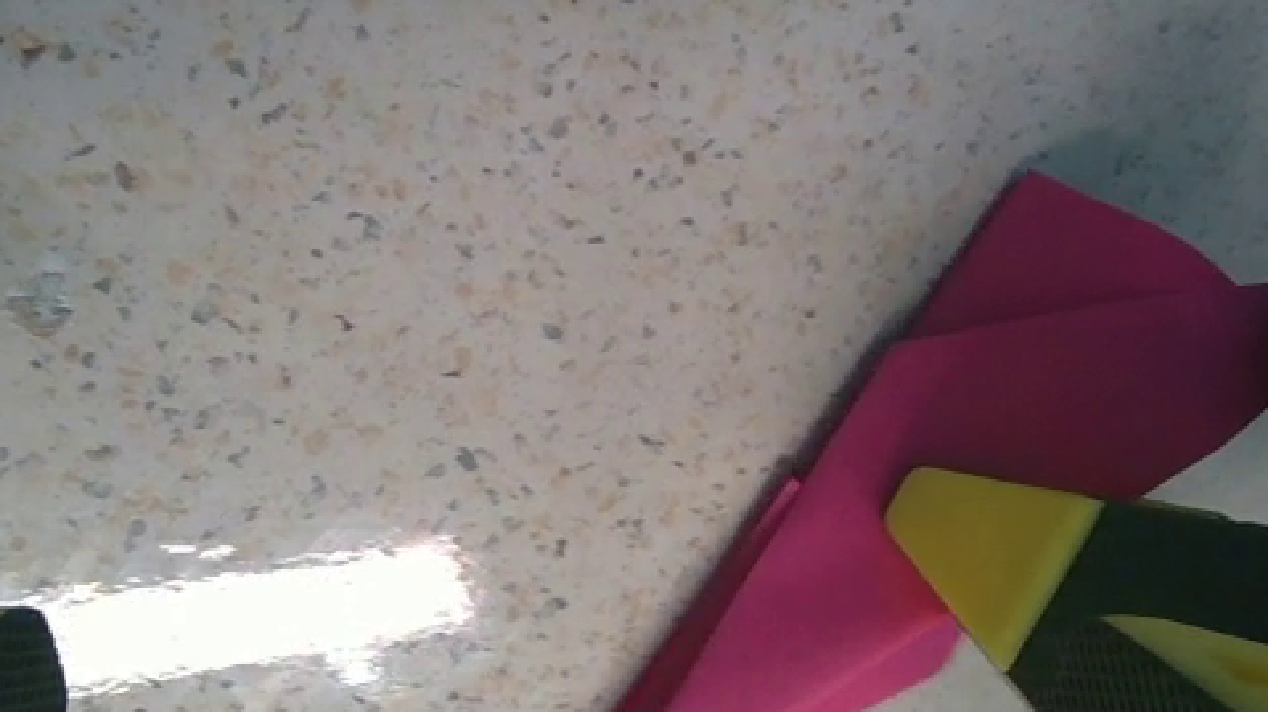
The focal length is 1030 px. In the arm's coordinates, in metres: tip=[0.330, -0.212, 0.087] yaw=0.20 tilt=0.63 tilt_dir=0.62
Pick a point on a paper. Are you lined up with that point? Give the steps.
Paper: pixel (1084, 353)
Where the gripper would land if it went straight down: (275, 414)
Error right in the picture ≈ 0.174 m
Error up in the picture ≈ -0.013 m (measured parallel to the ground, though from here the point appears above the landing spot)
Picture right, in the arm's axes = (cos(yaw), sin(yaw)) = (cos(0.20), sin(0.20)) = (0.980, 0.199)
Picture up, in the arm's axes = (-sin(yaw), cos(yaw)) = (-0.199, 0.980)
Move = error right × picture right + error up × picture up = 0.174 × (0.980, 0.199) + (-0.013) × (-0.199, 0.980) = (0.173, 0.022) m
Target = tip + move = (0.330, -0.212) + (0.173, 0.022) = (0.503, -0.190) m
Length of the move = √(0.173² + 0.022²) = 0.174 m
Lined up (within 0.02 m)? 0.174 ≥ 0.02, so no
